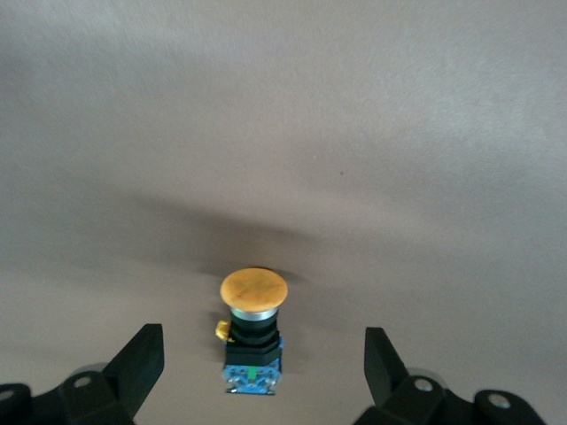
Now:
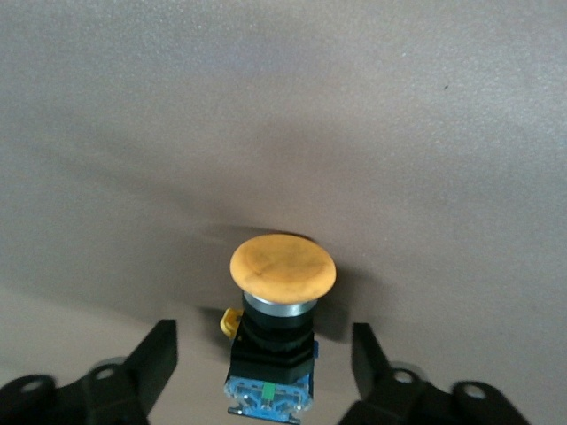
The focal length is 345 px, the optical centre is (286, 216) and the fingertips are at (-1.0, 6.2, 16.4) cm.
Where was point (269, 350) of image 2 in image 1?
[250, 344]
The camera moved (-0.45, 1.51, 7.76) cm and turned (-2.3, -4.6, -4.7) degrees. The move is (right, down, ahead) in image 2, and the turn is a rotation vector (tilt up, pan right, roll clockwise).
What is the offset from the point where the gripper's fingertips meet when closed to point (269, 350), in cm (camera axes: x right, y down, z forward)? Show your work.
Match in image 1: (250, 344)
Lens distortion: small
Without the rotation = (250, 344) rotated by (2.3, 4.6, 4.7) degrees = (269, 326)
Disparity in y = 326 − 350 = -24 px
Pixels from centre = 326 − 216 = 110 px
Depth = (focal length × move down − pixels from centre × move ahead) ÷ disparity = (345 × 1.51 − 110 × 7.76) ÷ (-24) = (520.95 − 853.6) ÷ (-24) = -332.65 ÷ (-24) = 13.9 cm
Right of the camera = (x − centre x) × depth ÷ focal length = (269 − 286) × 13.9 ÷ 345 = -0.7 cm
Down from the camera = (y − centre y) × depth ÷ focal length = (350 − 216) × 13.9 ÷ 345 = 5.4 cm
Offset = (right, down, depth) − fingertips = (-0.7, 5.4, 13.9) − (-1.0, 6.2, 16.4) = (0.3, -0.8, -2.5) cm
Between the fingers? yes
